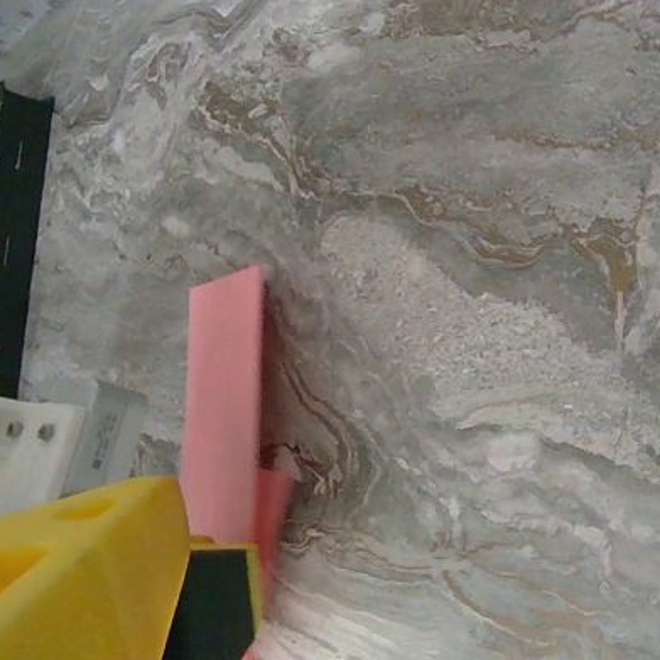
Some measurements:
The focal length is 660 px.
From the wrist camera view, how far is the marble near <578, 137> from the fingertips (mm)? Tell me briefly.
Looks like 202 mm.

